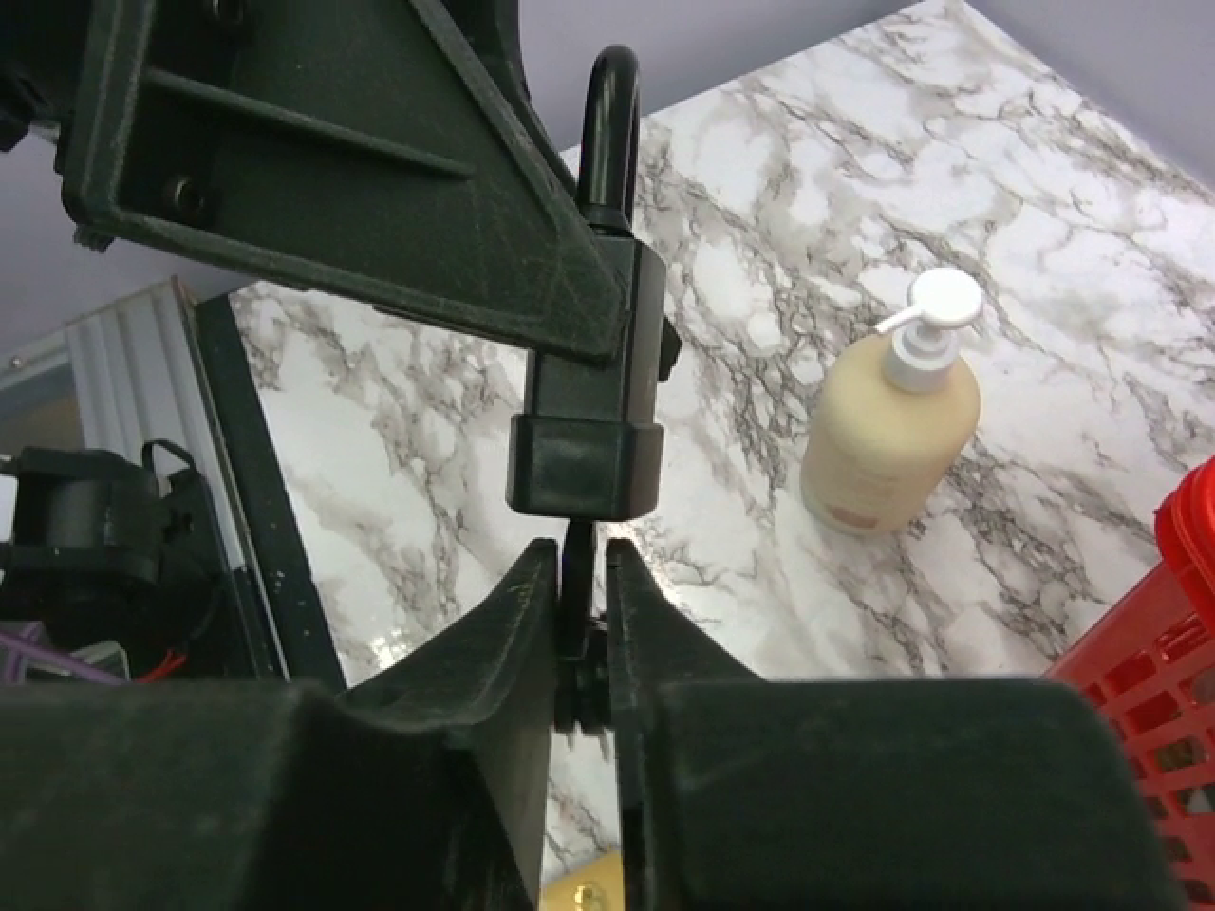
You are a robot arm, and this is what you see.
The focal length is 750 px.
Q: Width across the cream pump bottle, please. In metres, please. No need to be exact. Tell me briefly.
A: The real-world width of the cream pump bottle is close to 0.07 metres.
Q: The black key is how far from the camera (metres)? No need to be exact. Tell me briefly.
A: From where the picture was taken, the black key is about 0.13 metres away.
